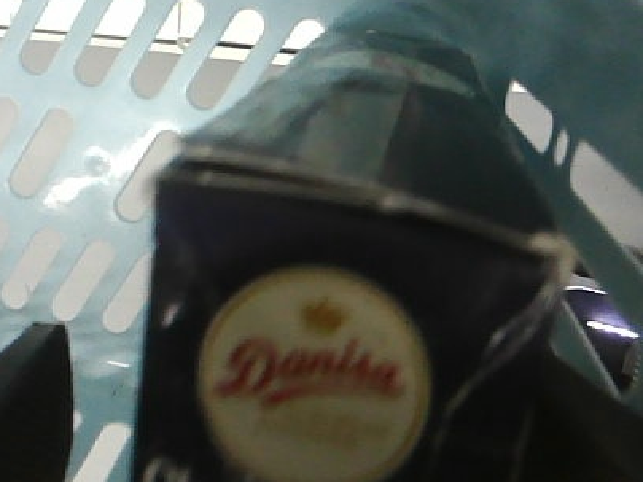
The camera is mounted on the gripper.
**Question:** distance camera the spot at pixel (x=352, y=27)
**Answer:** about 21.0 cm

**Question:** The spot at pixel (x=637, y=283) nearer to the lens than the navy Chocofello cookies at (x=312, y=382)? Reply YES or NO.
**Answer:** NO

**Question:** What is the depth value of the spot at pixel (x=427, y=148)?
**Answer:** about 9.1 cm

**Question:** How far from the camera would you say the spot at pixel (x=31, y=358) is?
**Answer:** about 10.1 cm

